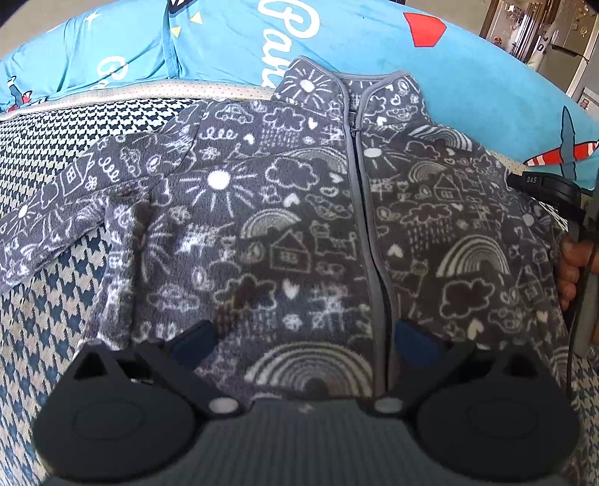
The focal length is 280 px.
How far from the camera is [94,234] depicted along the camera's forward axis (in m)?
0.184

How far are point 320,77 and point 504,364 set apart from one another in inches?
11.84

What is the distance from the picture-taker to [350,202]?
21.5 cm

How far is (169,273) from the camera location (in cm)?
16.6

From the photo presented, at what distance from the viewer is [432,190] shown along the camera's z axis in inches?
8.77

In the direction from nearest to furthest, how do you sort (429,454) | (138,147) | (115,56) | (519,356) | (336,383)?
(429,454) < (519,356) < (336,383) < (138,147) < (115,56)

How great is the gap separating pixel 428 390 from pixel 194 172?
20.4 centimetres

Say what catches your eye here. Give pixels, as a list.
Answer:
- houndstooth cover (56, 299)

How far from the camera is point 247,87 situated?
1.006 feet

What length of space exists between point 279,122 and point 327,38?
0.155 metres

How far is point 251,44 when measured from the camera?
0.277 meters

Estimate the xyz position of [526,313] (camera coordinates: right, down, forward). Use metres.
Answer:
(0.175, 0.044, 0.167)

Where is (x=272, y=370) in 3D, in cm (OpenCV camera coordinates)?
(-1.8, 5.9, 13.7)

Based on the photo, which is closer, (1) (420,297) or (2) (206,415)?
(2) (206,415)

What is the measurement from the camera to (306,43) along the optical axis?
0.273m

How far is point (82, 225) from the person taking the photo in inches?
6.08

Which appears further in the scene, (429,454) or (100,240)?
(100,240)

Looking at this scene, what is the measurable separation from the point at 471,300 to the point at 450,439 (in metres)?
0.157
